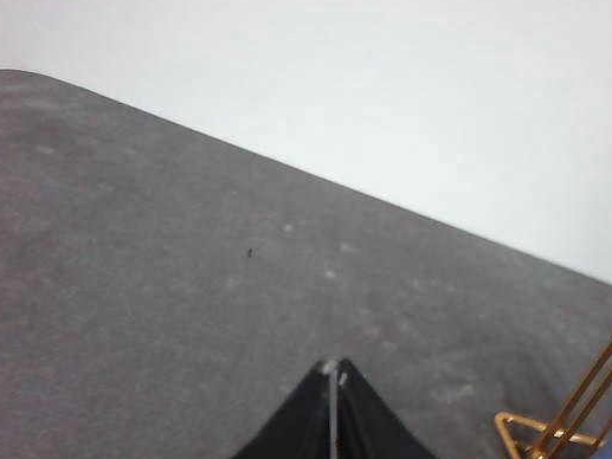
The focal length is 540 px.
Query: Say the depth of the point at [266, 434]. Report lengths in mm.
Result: 89mm.
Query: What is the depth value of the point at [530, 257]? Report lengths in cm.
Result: Roughly 78.9cm.
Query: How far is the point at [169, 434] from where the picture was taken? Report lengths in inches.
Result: Close to 11.2in.
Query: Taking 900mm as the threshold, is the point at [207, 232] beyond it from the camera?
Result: No.
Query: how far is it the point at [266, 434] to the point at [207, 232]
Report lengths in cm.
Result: My estimate is 42.6cm.
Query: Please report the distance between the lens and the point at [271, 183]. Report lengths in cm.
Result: I'd say 68.1cm.
